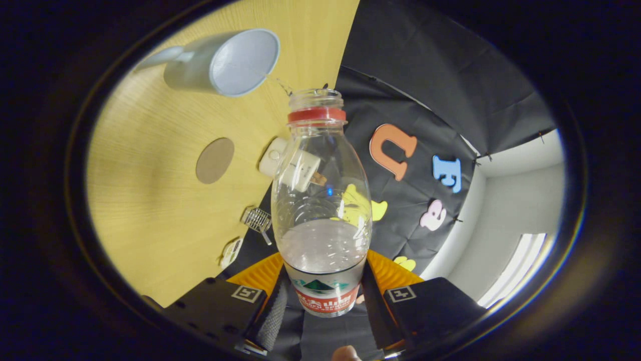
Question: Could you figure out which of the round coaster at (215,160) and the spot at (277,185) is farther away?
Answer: Looks like the round coaster at (215,160).

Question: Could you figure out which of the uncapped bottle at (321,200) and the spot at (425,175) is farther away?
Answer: Looks like the spot at (425,175).

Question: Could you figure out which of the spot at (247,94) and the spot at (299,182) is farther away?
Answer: Looks like the spot at (247,94).

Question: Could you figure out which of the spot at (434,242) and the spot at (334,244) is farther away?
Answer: Looks like the spot at (434,242).

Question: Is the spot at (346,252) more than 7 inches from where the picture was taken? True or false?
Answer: false

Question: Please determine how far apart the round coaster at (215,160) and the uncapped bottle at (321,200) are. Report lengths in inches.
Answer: Roughly 11 inches in a straight line.

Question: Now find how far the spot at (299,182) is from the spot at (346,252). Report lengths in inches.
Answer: Roughly 2 inches in a straight line.

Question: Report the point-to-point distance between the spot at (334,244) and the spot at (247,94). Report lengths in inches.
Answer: The distance is about 12 inches.

